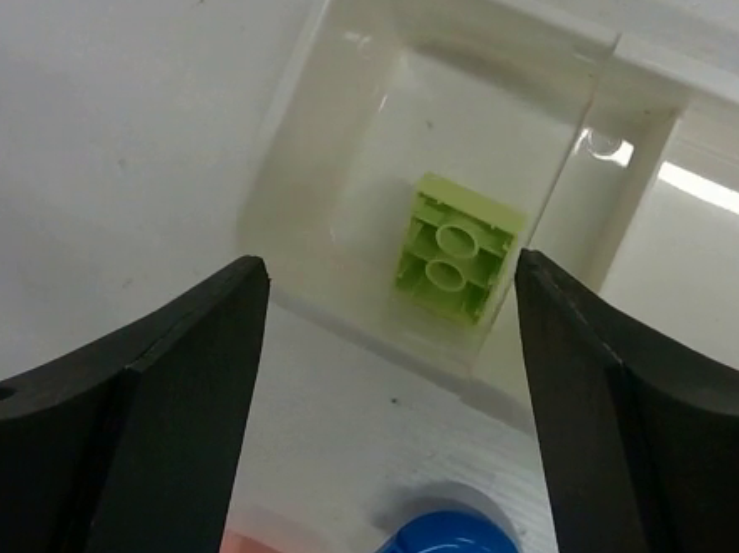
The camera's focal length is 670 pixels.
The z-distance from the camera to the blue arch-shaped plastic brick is twenty-one centimetres.
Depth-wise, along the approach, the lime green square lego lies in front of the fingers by three centimetres.
